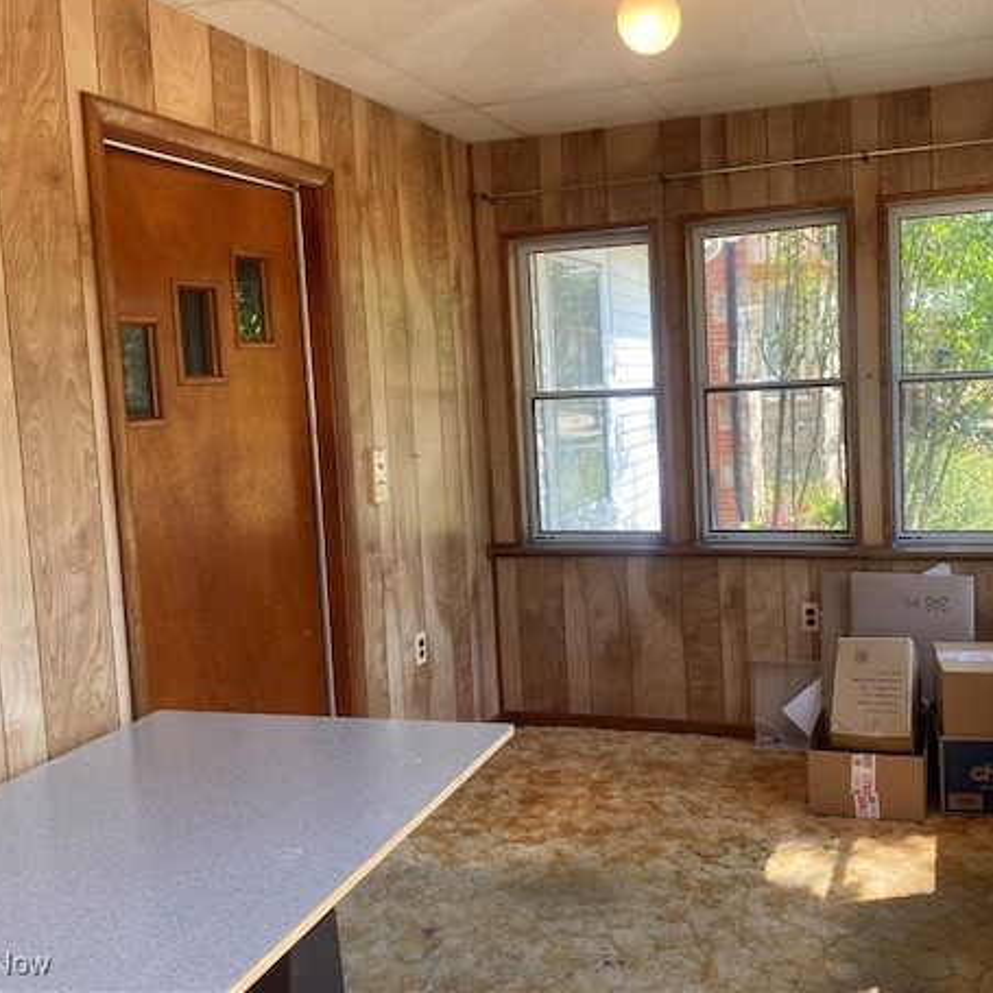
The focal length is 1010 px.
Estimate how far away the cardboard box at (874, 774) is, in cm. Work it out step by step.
Endpoints: (806, 774), (927, 787)
True size: about 39.3 cm
Apparent size = sqrt((927 - 806)^2 + (787 - 774)^2) = 122 px
Depth = focal length * true size / apparent size = 1010 * 39.3 / 122 = 325.4 cm
